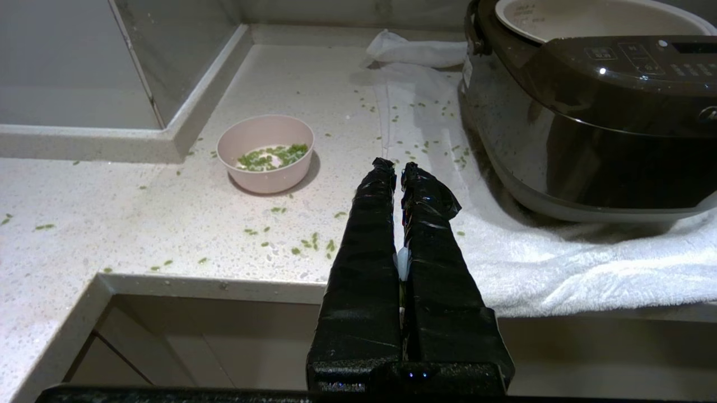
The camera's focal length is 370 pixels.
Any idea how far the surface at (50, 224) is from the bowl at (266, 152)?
25.9 cm

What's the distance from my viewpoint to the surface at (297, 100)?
61.8 cm

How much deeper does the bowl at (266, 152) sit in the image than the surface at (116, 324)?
9.0 cm

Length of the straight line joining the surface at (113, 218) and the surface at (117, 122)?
13.1 cm

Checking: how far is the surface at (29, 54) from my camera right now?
40.0 cm

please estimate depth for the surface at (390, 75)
67.7 cm

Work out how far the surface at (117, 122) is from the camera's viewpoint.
46.1 cm

